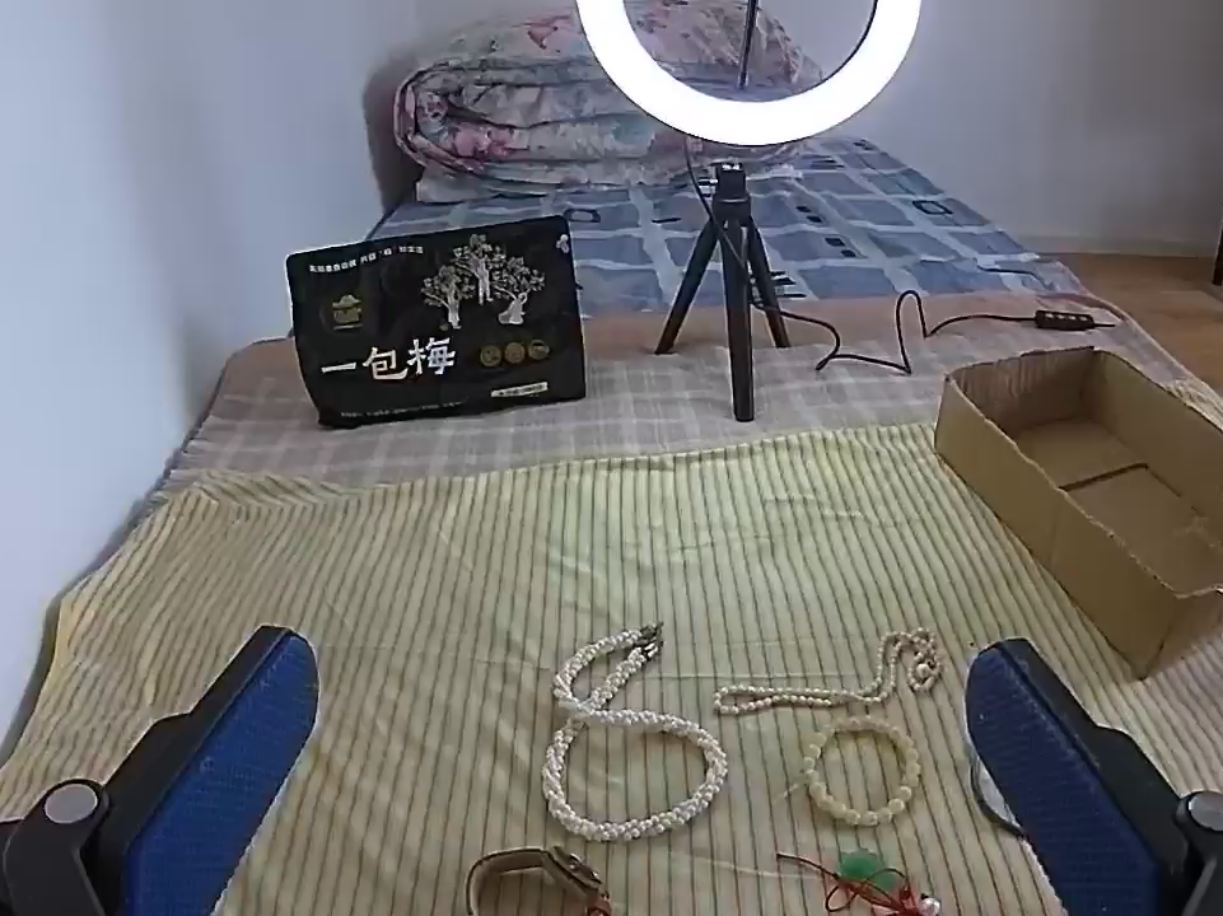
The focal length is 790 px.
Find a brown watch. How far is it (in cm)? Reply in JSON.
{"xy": [535, 910], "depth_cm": 28.4}
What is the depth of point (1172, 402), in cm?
48.8
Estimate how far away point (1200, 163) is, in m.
1.79
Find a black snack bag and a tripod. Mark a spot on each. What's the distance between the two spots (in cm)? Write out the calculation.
Black snack bag: pixel (442, 339), depth ≈ 62.3 cm
Tripod: pixel (736, 229), depth ≈ 62.4 cm
Gap in the image plane ≈ 25.5 cm
Depth gap = 62.4 - 62.3 = 0.1 cm
Straight-line distance = √(gap in the image plane² + depth gap²) = √(25.5² + 0.1²) = 25.5 cm
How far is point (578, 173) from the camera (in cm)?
131.5
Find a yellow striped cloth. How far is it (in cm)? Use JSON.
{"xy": [404, 555], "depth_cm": 48.4}
